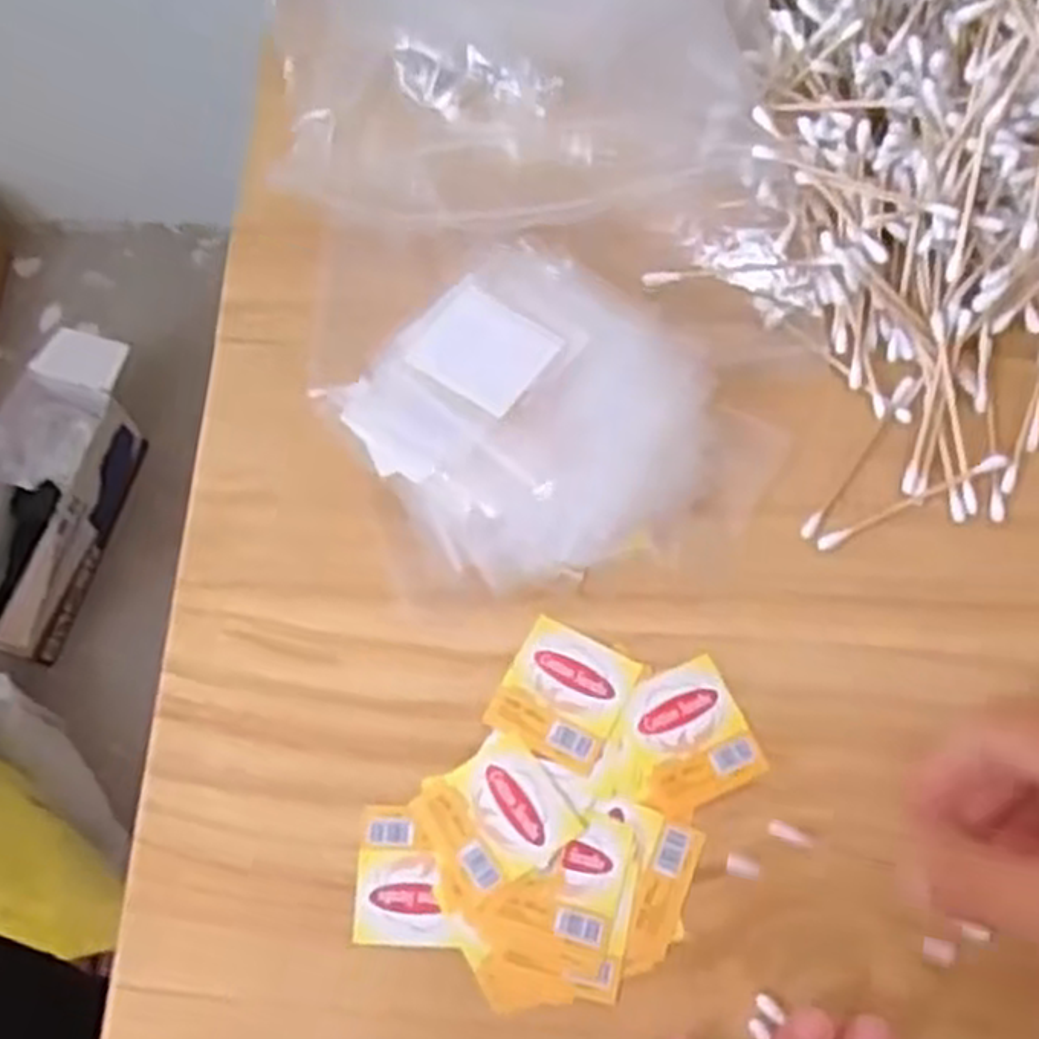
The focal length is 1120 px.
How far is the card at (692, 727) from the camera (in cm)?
36.7
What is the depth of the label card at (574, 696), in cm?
37.4
